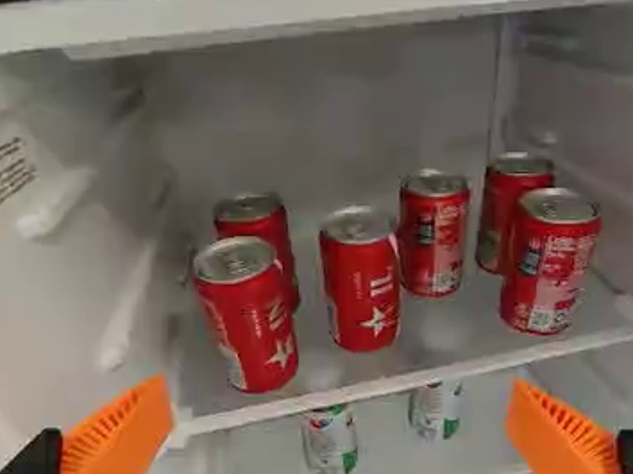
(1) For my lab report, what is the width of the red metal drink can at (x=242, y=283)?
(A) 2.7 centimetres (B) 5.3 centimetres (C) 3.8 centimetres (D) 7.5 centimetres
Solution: (B)
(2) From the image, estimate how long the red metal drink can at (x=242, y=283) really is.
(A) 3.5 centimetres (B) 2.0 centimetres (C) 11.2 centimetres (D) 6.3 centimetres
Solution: (C)
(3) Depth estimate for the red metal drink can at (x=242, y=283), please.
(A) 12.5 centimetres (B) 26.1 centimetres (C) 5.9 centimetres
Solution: (B)
